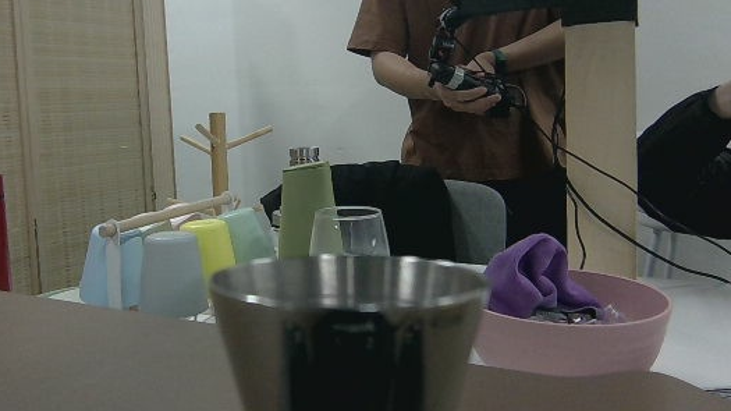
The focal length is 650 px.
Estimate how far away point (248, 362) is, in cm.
22.0
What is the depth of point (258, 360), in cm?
21.5
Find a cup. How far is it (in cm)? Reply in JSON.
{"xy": [348, 347], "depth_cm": 19.7}
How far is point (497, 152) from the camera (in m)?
1.38
